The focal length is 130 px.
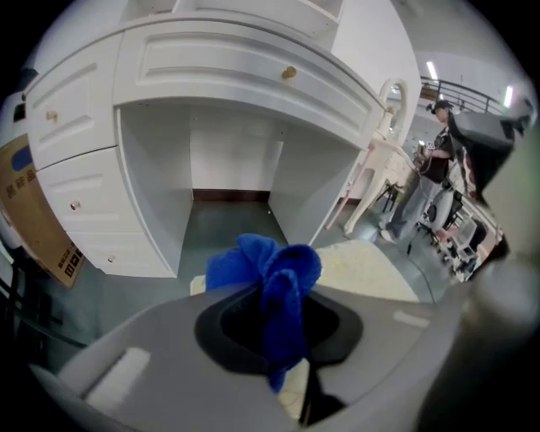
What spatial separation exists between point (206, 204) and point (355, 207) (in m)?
1.656

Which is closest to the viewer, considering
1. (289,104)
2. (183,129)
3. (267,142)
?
(289,104)

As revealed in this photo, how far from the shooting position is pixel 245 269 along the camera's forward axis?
0.325 ft

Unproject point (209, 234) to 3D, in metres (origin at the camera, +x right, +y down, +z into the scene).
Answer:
(-0.361, 0.107, 0.675)

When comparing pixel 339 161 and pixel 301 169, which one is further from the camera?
pixel 301 169

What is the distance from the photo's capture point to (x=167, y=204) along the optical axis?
39.7 centimetres

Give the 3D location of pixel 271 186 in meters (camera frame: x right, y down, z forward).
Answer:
(-0.015, -0.235, 1.000)

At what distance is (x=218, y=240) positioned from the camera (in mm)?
663

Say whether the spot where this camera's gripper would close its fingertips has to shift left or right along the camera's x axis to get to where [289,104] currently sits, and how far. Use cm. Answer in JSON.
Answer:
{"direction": "right", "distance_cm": 2.3}

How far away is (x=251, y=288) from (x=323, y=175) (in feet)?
1.661

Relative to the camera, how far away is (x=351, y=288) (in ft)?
0.446

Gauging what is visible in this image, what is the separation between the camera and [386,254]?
89.5 centimetres

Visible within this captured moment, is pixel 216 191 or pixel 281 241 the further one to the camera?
pixel 216 191

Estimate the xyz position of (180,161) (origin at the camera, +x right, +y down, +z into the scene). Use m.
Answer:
(-0.451, -0.264, 0.515)

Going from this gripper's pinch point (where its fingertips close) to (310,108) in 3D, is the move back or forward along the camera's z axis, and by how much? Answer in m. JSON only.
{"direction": "forward", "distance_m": 0.096}

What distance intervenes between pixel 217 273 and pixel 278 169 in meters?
0.860

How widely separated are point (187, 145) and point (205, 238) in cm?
53.4

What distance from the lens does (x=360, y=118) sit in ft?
0.792

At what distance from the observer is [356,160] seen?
34.4cm

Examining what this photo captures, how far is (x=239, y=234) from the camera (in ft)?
2.409

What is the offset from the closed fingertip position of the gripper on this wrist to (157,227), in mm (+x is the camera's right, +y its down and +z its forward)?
(-371, -15, 207)

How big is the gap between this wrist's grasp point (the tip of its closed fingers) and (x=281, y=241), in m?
0.669

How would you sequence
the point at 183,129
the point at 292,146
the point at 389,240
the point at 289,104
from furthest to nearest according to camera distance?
the point at 389,240, the point at 292,146, the point at 183,129, the point at 289,104

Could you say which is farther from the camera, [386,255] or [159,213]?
[386,255]

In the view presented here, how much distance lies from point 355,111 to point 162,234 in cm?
67.4

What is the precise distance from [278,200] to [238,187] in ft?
1.035

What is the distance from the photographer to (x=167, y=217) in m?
0.399
